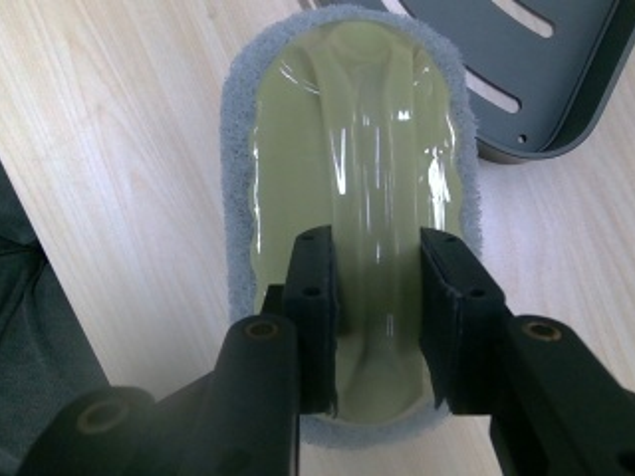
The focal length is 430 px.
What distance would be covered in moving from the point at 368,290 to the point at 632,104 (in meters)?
0.203

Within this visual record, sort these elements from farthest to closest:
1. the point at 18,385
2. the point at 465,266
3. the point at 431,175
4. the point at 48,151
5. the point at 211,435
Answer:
the point at 18,385 > the point at 48,151 > the point at 431,175 > the point at 465,266 > the point at 211,435

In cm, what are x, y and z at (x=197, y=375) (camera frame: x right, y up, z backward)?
(-7.1, -8.2, -25.8)

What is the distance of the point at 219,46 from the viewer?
23.4cm

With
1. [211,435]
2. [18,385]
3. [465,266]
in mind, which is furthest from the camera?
[18,385]

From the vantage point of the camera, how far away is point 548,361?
0.062 m

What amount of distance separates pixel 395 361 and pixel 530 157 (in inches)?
4.99

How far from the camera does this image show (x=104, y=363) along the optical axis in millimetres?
264

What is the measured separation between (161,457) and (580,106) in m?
0.222

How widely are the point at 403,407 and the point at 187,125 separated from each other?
7.70 inches

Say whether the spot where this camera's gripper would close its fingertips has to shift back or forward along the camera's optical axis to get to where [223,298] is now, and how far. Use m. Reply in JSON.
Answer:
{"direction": "forward", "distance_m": 0.142}

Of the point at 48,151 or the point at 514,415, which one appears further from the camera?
the point at 48,151

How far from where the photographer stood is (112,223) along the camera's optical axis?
0.254m

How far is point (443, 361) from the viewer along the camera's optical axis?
0.270 ft

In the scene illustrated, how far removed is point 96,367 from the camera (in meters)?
0.349

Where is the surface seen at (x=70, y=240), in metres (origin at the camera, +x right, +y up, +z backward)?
(-0.145, -0.002, -0.259)

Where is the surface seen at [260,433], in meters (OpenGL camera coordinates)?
(-0.007, -0.023, -0.051)

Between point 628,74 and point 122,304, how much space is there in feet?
0.991

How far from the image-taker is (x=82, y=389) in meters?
0.352

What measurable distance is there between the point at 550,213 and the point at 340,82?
171mm

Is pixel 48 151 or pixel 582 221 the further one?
pixel 48 151

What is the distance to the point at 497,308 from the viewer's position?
0.074 metres

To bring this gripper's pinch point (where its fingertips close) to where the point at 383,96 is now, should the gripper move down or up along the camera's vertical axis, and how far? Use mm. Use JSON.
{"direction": "up", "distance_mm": 40}

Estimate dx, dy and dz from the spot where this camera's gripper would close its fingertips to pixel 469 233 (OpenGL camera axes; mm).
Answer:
(31, 8, -15)

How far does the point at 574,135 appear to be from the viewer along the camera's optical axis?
184 mm

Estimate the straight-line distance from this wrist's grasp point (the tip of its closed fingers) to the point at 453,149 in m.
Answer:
0.042

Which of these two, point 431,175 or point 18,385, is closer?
point 431,175
